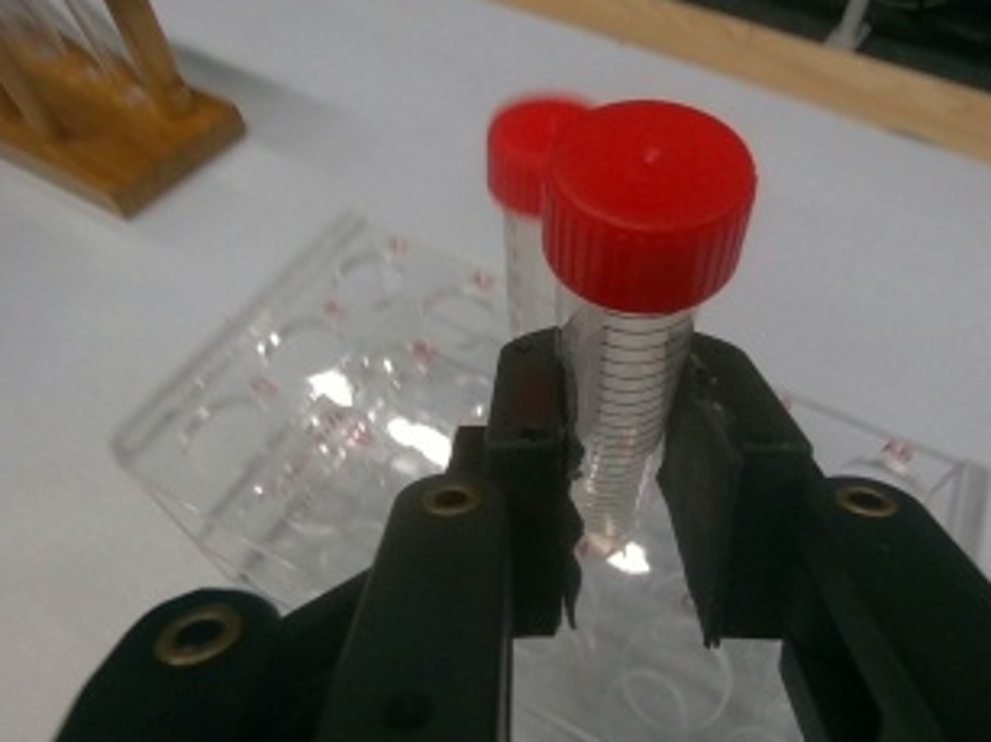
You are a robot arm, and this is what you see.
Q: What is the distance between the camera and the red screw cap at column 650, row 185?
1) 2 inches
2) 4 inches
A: 1) 2 inches
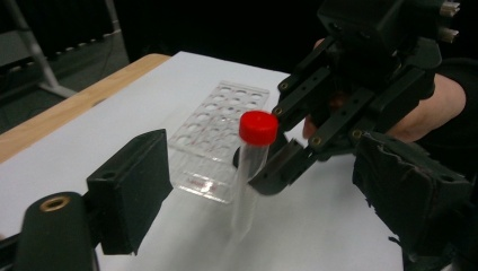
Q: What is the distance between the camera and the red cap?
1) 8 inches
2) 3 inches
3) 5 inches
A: 3) 5 inches
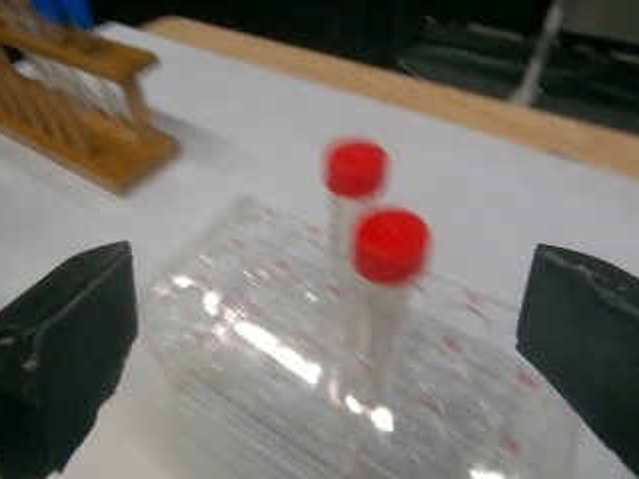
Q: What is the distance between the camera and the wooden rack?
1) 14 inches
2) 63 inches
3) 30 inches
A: 1) 14 inches
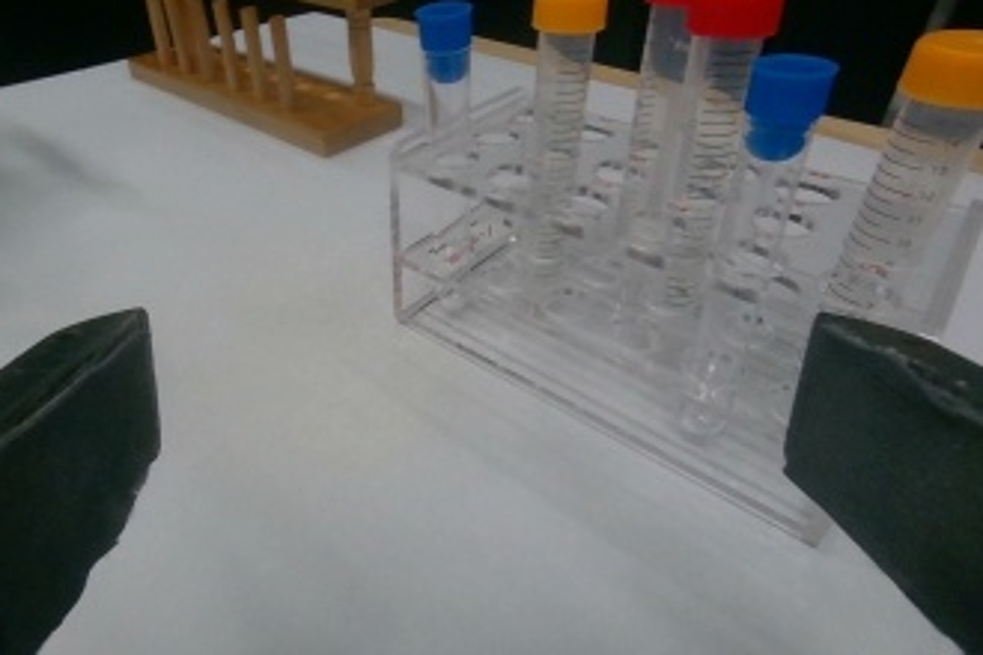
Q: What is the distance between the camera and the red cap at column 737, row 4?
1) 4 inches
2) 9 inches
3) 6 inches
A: 3) 6 inches
